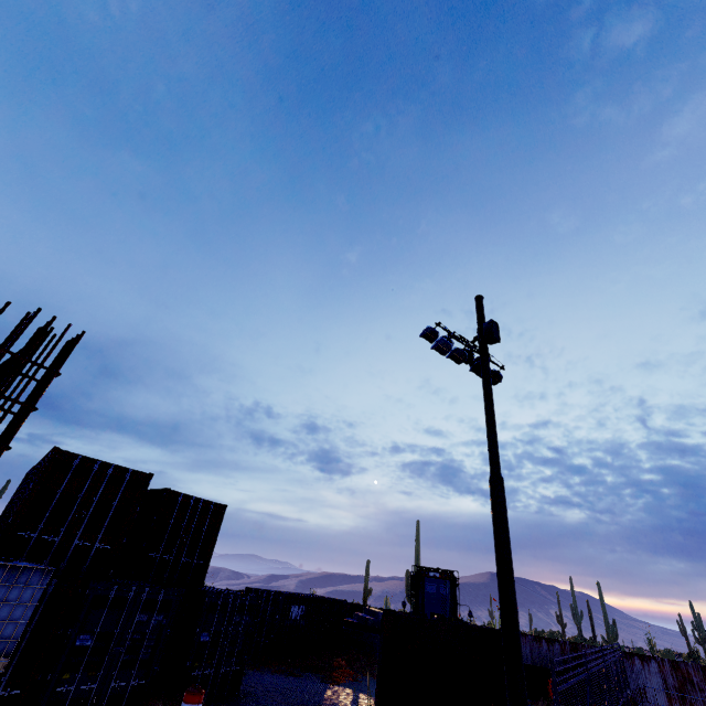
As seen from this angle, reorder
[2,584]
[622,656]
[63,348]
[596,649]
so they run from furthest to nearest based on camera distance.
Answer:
[622,656] > [596,649] > [2,584] > [63,348]

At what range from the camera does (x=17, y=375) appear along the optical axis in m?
4.58

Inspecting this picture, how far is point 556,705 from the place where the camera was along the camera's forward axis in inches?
218

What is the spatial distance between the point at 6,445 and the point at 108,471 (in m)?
6.14

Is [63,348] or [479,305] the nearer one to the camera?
[63,348]

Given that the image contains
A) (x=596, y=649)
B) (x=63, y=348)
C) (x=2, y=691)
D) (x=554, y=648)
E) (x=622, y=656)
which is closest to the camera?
(x=63, y=348)

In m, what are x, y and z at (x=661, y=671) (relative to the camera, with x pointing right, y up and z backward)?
(14.19, -14.65, -16.25)

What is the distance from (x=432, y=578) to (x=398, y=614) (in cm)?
684

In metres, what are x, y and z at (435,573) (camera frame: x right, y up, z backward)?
(3.42, -9.15, -14.67)

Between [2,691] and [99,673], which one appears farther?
[99,673]

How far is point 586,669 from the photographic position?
820 cm

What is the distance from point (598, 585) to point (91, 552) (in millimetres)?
49250

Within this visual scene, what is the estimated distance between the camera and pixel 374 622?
20.5 metres

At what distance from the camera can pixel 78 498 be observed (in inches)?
344

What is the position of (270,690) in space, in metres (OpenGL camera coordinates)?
(-2.80, -11.48, -12.02)

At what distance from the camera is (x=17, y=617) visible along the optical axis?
19.1ft

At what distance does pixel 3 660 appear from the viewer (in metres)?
5.61

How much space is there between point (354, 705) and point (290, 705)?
7.11ft

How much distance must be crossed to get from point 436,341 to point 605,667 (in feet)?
36.5

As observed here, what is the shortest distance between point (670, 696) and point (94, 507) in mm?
24591

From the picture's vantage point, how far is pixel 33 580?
20.0 feet

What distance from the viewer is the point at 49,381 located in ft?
14.9
